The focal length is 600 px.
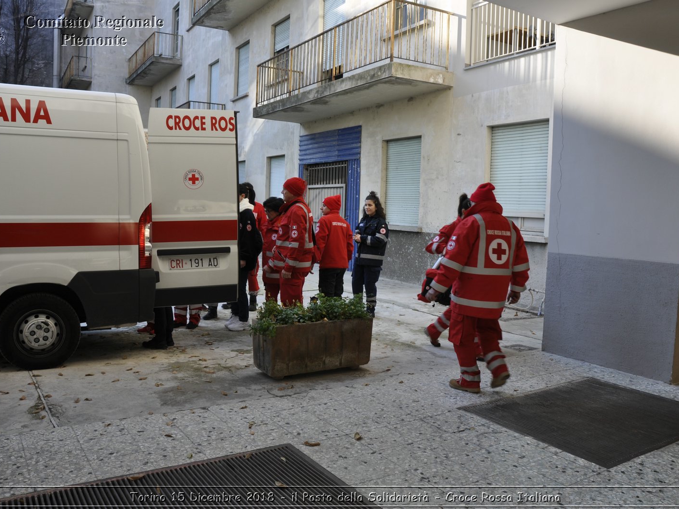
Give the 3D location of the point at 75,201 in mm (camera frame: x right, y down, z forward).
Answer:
(-2413, -487, 5511)

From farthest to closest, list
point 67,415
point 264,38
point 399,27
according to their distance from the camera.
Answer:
point 264,38 → point 399,27 → point 67,415

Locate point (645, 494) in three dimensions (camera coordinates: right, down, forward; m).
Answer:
(1.75, 1.37, 3.40)

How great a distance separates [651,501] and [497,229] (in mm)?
2384

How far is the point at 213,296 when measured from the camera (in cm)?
646

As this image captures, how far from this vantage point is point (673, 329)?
547 cm

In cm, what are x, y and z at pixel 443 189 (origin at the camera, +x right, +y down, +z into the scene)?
(206, -129, 1181)

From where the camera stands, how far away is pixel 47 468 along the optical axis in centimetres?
348

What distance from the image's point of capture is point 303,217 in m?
6.55

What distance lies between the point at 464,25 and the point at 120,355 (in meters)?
8.78

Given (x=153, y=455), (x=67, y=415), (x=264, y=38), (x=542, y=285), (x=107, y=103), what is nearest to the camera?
(x=153, y=455)

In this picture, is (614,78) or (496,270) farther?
(614,78)

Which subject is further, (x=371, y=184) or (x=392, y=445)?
(x=371, y=184)

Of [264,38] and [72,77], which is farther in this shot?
[72,77]

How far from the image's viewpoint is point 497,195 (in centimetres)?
1080

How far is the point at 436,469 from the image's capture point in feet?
11.8

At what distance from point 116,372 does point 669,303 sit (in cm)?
520

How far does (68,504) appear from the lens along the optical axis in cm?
310

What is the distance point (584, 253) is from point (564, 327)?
852 millimetres

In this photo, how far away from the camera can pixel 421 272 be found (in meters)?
12.4

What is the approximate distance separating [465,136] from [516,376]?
21.5ft

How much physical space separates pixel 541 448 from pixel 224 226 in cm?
396

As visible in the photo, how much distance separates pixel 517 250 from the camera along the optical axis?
521 centimetres
